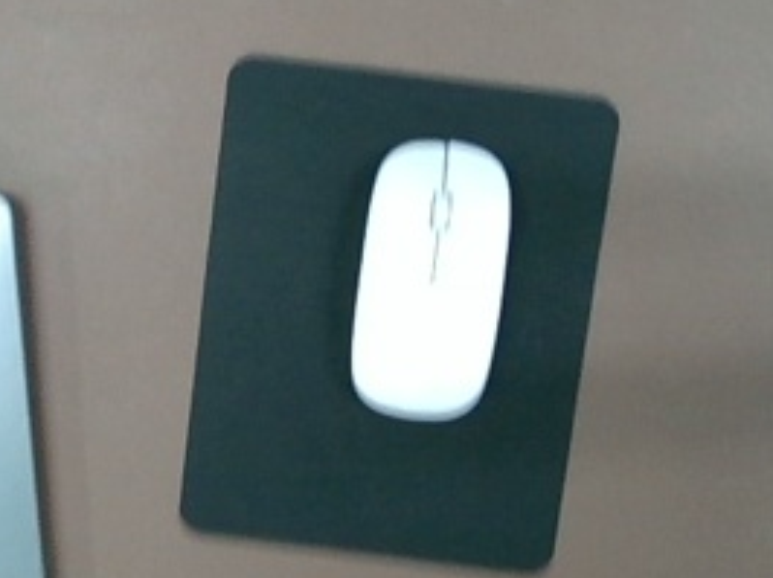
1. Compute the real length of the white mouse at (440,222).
I'd say 11.7 cm.
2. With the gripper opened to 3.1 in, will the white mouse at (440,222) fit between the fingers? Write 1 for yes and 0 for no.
1
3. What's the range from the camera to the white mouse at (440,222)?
Approximately 45.5 cm.
